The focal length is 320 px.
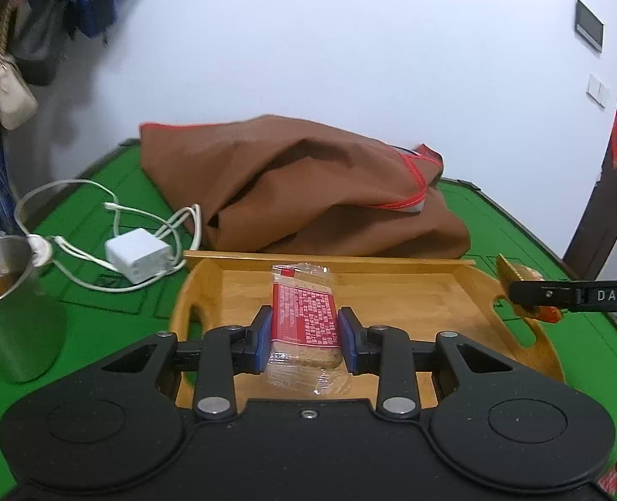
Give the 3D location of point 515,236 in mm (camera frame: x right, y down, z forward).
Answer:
(466, -27, 602)

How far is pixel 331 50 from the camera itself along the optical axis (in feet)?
2.139

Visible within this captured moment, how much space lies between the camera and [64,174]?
709 mm

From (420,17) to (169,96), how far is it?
672mm

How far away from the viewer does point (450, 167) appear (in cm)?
86.0

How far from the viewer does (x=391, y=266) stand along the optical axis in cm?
37.2

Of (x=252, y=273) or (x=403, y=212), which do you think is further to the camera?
(x=403, y=212)

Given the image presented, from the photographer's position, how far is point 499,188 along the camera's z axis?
0.918 meters

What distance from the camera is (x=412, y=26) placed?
0.627 metres

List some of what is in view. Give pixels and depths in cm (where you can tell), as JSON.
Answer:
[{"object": "wooden tray", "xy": [471, 296], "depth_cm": 36.1}, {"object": "steel cup", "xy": [3, 296]}, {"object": "brown cloth", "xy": [310, 191], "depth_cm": 32.3}]

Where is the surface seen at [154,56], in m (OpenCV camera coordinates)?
(-0.378, -0.470, 0.596)

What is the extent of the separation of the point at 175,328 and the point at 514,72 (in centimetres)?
106.4

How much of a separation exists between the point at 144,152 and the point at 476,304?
635 millimetres

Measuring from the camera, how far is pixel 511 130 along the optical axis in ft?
2.646

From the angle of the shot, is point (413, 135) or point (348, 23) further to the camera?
point (413, 135)

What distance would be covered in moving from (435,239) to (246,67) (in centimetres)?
58.8

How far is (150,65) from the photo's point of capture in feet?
1.991
